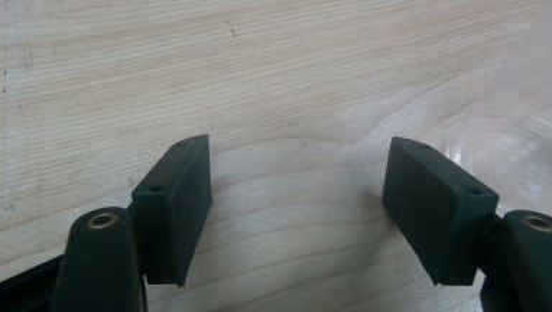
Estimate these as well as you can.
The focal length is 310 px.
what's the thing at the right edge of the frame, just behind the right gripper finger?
a clear, see-through container, maybe a cup
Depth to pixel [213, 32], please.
143 millimetres
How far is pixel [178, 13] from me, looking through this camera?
148 millimetres
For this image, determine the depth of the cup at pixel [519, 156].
117 millimetres
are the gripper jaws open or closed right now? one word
open
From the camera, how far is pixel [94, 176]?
109 millimetres
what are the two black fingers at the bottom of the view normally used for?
gripping and holding objects
